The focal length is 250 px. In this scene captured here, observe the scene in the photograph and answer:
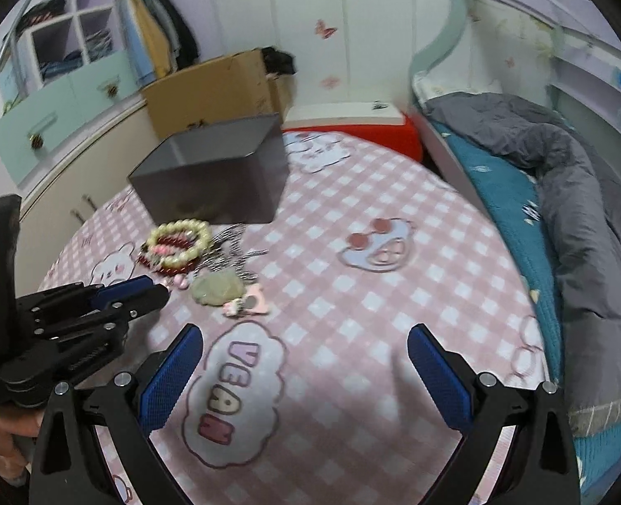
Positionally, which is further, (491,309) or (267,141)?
(267,141)

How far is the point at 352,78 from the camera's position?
48.96 inches

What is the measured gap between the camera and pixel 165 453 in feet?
0.329

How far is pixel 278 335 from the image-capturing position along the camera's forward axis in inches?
5.99

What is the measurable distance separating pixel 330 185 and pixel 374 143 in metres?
1.141

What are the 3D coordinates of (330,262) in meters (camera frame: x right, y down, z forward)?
(0.014, 0.007, 0.185)

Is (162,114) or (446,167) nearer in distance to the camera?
(162,114)

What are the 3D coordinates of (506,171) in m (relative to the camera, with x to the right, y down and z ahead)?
(0.738, -0.305, 0.714)

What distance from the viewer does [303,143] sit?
0.309m

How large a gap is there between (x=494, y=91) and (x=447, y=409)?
1794 mm

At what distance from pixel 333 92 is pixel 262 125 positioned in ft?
4.610

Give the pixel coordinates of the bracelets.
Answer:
(179, 244)

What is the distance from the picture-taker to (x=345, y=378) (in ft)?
0.427

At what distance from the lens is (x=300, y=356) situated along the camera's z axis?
142mm

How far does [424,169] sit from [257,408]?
0.893ft

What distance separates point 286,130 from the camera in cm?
122.4

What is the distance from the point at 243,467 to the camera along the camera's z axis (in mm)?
98

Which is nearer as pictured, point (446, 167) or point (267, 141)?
point (267, 141)
